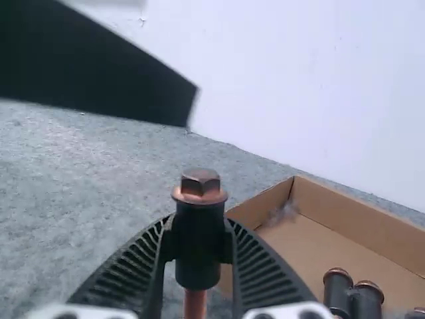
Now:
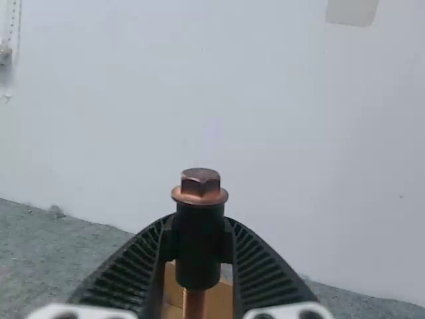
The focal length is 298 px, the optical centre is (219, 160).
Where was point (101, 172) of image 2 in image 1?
[226, 94]
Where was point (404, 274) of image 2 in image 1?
out of view
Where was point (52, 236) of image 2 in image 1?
[186, 148]
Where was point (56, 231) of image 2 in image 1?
[188, 144]
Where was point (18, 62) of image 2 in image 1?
out of view
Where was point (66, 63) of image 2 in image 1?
out of view
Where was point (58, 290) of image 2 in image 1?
hidden
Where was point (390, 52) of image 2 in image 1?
out of view
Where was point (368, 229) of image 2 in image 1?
out of view
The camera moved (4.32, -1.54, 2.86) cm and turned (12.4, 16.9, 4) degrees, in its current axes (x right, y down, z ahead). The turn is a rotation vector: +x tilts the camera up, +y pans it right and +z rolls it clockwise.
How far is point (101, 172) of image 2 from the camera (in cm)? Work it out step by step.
Match in image 1: (226, 94)
Lens distortion: small
With the camera's turn undone = (226, 94) rotated by (-12.4, -16.9, -4) degrees = (134, 161)
Parallax in x = 134 − 101 = 33 px
Pixels from centre = 134 − 219 = -85 px
Depth = (focal length × move right − pixels from centre × move ahead) ÷ parallax = (298 × 4.32 − (-85) × 2.86) ÷ 33 = (1287.36 − (-243.1)) ÷ 33 = 1530.46 ÷ 33 = 46.4 cm
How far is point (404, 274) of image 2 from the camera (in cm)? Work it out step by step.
Match in image 1: out of view, so can't triangulate
Estimated depth ≈ 38.0 cm
